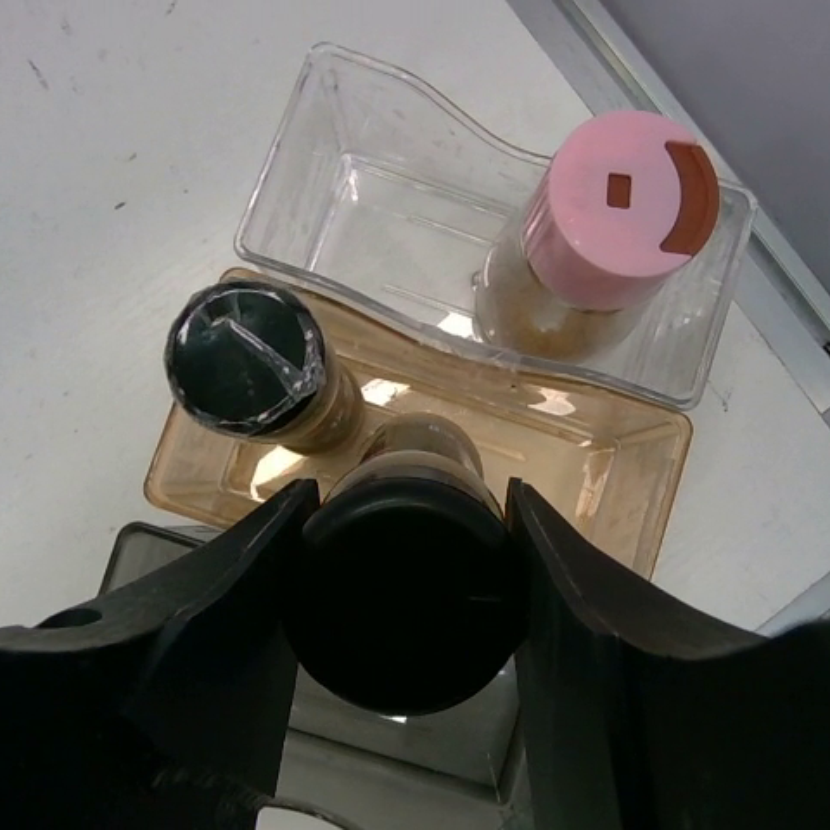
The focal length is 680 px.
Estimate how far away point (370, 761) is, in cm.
26.6
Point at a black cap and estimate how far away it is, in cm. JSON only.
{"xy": [398, 597], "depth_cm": 11.5}
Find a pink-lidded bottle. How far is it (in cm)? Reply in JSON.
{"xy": [623, 201], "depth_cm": 17.6}
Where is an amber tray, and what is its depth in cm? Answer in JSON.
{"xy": [614, 467], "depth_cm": 27.5}
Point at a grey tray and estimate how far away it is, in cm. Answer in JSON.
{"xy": [408, 754], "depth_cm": 26.6}
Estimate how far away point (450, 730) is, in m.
0.268
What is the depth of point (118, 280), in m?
0.280
